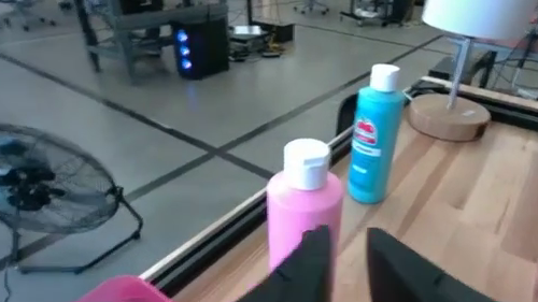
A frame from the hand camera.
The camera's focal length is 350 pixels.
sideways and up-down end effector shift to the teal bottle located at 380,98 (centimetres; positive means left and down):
[-5.0, -1.9]
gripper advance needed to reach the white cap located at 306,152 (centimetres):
10.5
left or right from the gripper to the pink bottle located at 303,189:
left
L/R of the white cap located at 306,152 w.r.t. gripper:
left
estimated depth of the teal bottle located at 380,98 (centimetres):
36.3
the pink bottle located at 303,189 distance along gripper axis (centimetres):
10.3
